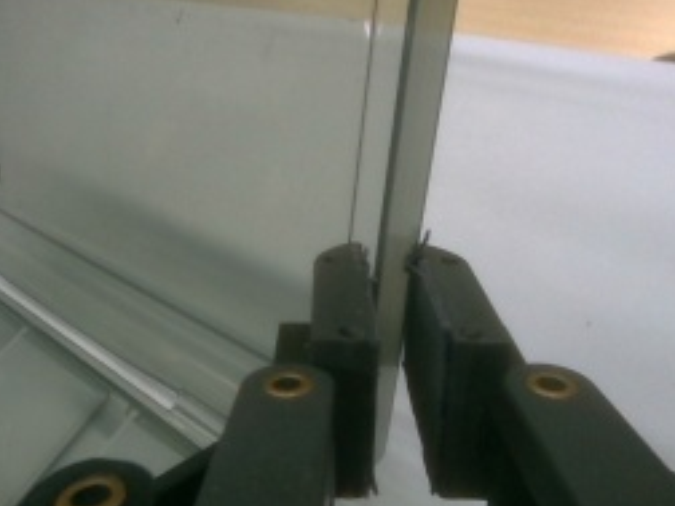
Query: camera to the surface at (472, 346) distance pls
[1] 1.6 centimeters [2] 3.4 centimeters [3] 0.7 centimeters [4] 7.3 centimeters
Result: 4
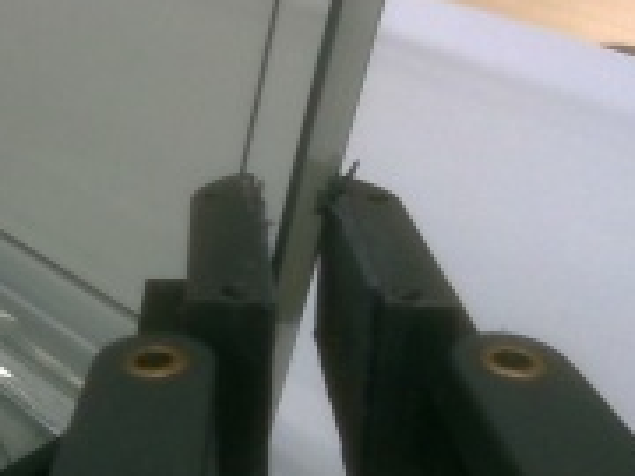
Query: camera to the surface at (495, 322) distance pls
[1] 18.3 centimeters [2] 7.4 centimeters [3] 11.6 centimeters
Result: 1
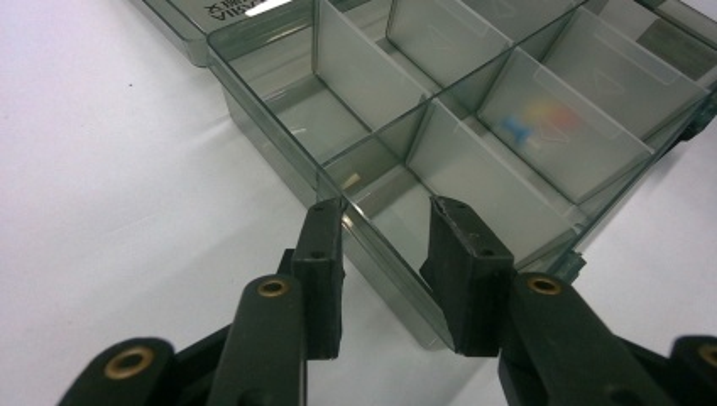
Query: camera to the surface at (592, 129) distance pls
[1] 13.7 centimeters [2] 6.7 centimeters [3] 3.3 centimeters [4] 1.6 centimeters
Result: 1
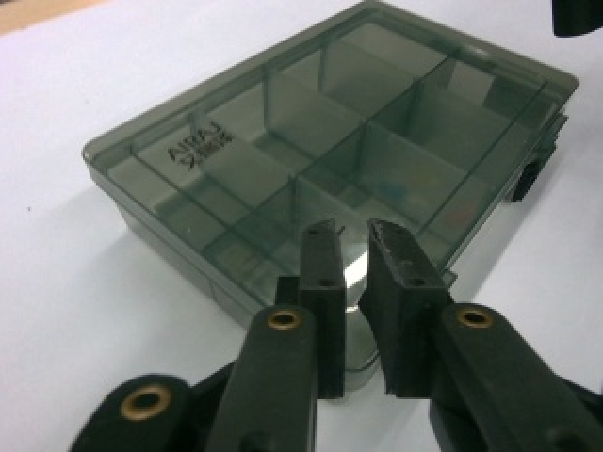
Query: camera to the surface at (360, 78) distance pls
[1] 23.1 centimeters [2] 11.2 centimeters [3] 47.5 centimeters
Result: 1
